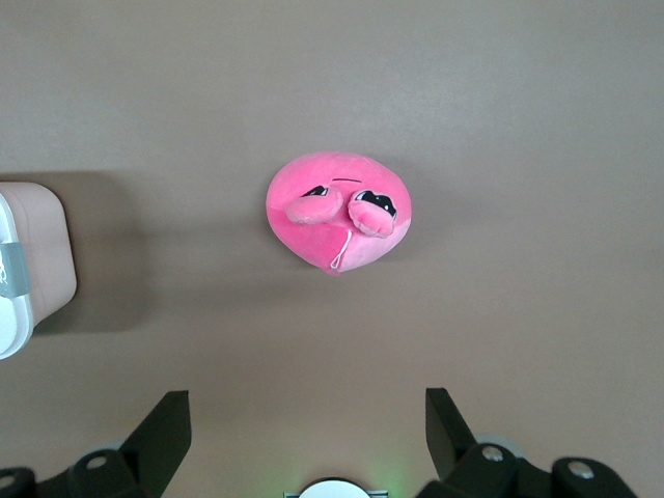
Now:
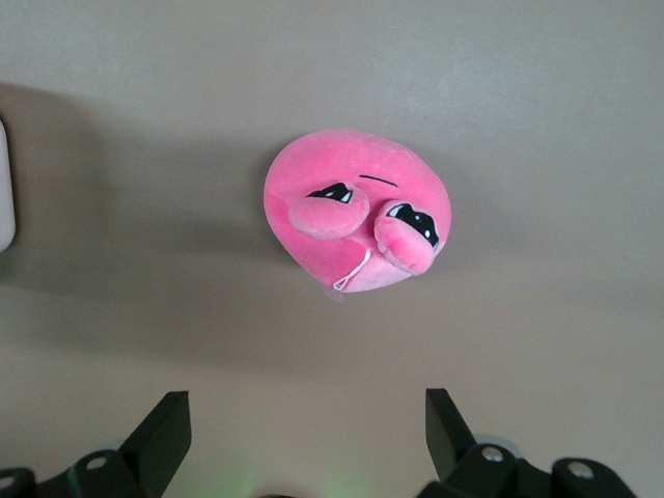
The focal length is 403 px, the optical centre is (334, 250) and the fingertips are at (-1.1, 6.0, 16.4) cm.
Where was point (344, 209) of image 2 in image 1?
[323, 199]
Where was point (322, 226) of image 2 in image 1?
[310, 213]
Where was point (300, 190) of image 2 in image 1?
[292, 198]
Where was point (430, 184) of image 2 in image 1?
[386, 177]
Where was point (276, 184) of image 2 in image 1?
[274, 200]
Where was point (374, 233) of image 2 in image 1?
[349, 215]
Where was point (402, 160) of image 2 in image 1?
[362, 164]
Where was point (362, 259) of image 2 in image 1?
[346, 238]
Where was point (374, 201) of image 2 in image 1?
[345, 194]
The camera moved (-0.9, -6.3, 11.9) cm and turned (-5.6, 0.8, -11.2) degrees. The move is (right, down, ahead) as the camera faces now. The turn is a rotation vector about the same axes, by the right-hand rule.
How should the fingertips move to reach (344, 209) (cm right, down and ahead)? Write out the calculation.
Same point in image 1: (323, 199)
Lens distortion: small
With the camera's turn undone = (323, 199) rotated by (5.6, -0.8, 11.2) degrees = (331, 157)
Disparity in y = 157 - 209 = -52 px
Pixels from centre = 157 - 250 = -93 px
Depth = (focal length * move down - pixels from centre * move ahead) / disparity = (403 * (-6.3) - (-93) * 11.9) / (-52) = (-2538.9 - (-1106.7)) / (-52) = -1432.2 / (-52) = 27.5 cm
Right of the camera = (x - centre x) * depth / focal length = (344 - 334) * 27.5 / 403 = 0.7 cm
Down from the camera = (y - centre y) * depth / focal length = (209 - 250) * 27.5 / 403 = -2.8 cm
Offset = (right, down, depth) - fingertips = (0.7, -2.8, 27.5) - (-1.1, 6.0, 16.4) = (1.8, -8.8, 11.1) cm
Would the fingertips close on that exact spot? no
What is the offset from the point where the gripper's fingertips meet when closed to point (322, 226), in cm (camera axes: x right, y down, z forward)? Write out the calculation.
Same point in image 1: (310, 213)
Lens distortion: small
With the camera's turn undone = (310, 213) rotated by (5.6, -0.8, 11.2) degrees = (316, 168)
Disparity in y = 168 - 226 = -58 px
Pixels from centre = 168 - 250 = -82 px
Depth = (focal length * move down - pixels from centre * move ahead) / disparity = (403 * (-6.3) - (-82) * 11.9) / (-58) = (-2538.9 - (-975.8)) / (-58) = -1563.1 / (-58) = 26.9 cm
Right of the camera = (x - centre x) * depth / focal length = (322 - 334) * 26.9 / 403 = -0.8 cm
Down from the camera = (y - centre y) * depth / focal length = (226 - 250) * 26.9 / 403 = -1.6 cm
Offset = (right, down, depth) - fingertips = (-0.8, -1.6, 26.9) - (-1.1, 6.0, 16.4) = (0.3, -7.6, 10.5) cm
Would the fingertips close on that exact spot? no
